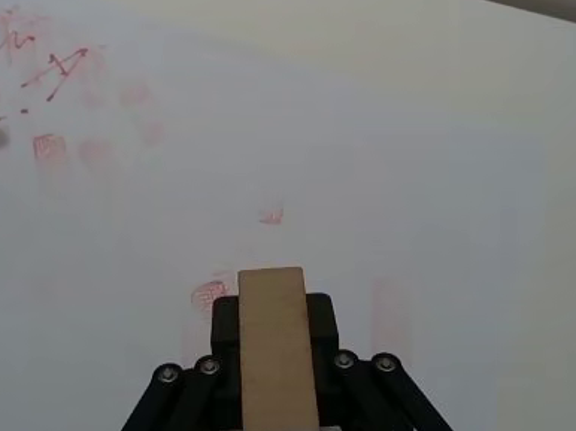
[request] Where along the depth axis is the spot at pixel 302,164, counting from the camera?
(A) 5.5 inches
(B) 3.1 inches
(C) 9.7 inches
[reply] (C) 9.7 inches
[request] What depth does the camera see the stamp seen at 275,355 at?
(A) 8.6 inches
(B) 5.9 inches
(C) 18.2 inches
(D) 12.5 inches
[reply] (B) 5.9 inches
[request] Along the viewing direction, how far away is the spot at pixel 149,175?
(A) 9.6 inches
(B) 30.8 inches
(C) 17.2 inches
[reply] (A) 9.6 inches
